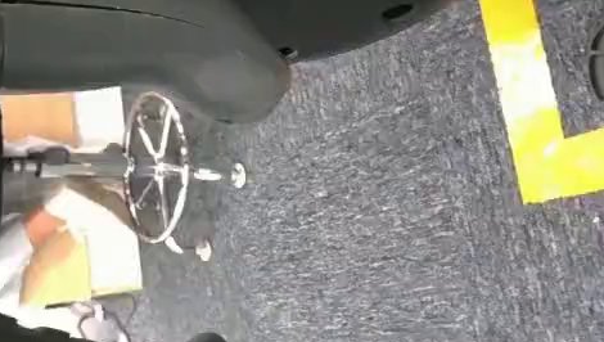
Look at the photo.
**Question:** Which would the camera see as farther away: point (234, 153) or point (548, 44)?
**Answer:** Point (234, 153)

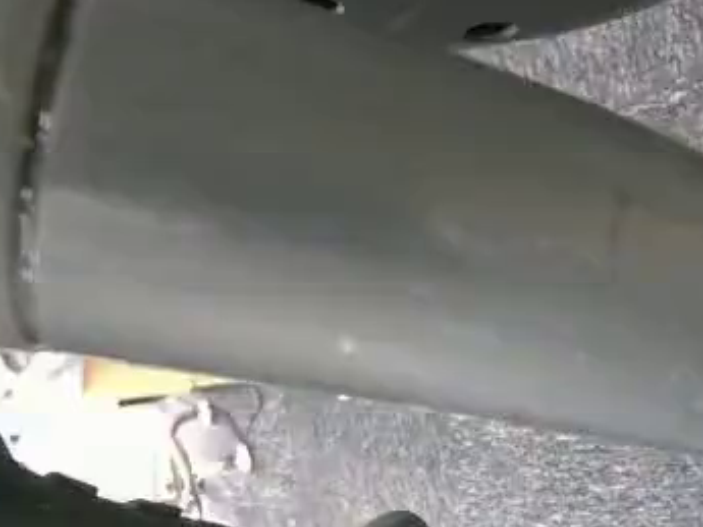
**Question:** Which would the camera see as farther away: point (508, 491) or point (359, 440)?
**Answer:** Point (359, 440)

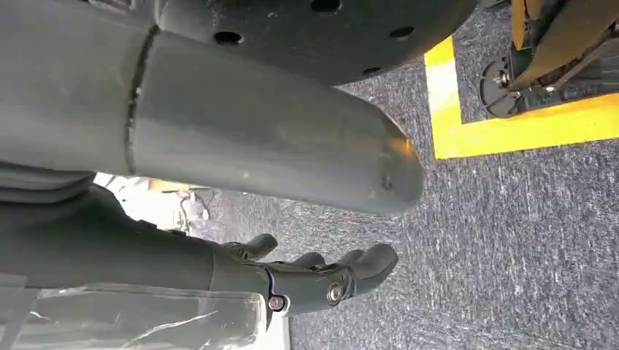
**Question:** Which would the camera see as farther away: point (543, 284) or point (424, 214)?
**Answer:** Point (424, 214)

